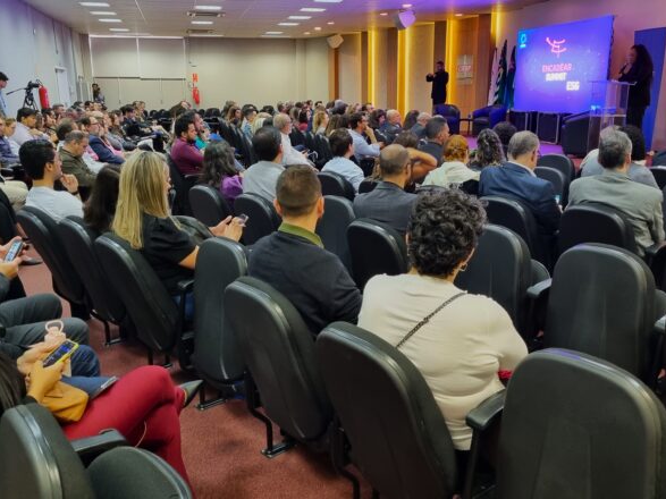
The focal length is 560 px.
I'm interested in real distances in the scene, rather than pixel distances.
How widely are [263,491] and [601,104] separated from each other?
892 cm

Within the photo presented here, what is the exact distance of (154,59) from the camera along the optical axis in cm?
2182

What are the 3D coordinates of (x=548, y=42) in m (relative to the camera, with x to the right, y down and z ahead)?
(4.66, -4.48, 12.11)

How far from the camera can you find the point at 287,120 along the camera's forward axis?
7083 millimetres

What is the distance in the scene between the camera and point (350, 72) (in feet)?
68.0

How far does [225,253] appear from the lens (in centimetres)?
231

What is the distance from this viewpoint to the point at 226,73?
2251cm

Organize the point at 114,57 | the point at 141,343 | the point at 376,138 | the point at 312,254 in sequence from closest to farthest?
the point at 312,254
the point at 141,343
the point at 376,138
the point at 114,57

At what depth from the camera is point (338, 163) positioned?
5.29 m

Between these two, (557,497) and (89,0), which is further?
(89,0)

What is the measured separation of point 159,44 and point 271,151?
19487 mm

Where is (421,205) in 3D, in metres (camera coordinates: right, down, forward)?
(0.27, -0.13, 1.71)

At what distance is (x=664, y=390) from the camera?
1894 mm

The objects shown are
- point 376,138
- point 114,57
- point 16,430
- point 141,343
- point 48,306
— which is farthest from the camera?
point 114,57

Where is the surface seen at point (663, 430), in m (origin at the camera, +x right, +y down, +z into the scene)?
(0.62, 0.34, 1.04)

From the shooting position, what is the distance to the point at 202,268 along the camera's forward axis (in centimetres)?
244

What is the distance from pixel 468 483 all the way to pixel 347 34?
67.1ft

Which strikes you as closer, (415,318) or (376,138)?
(415,318)

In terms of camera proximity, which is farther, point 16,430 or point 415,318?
point 415,318

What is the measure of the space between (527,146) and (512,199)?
39 cm

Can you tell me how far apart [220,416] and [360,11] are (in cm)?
1300

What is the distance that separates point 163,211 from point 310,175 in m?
0.92

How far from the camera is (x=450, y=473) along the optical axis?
143 cm
